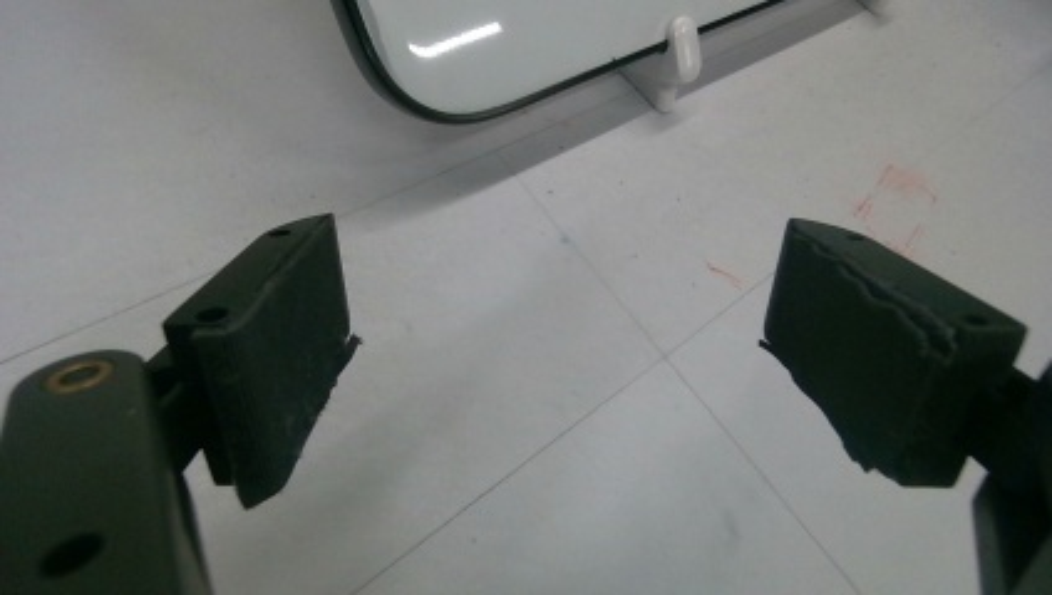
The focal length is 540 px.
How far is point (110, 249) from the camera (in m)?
0.149
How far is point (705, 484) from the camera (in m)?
0.152
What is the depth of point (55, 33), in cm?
17.8
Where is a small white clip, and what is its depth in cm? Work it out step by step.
Pixel: (666, 70)
Opposite edges: (643, 94), (699, 38)
Apparent size = sqrt((699 - 643)**2 + (94 - 38)**2) = 79 px
Physical size ~ 2.9 cm
Distance = focal length * physical size / apparent size = 540 * 2.9 / 79 = 19.8 cm
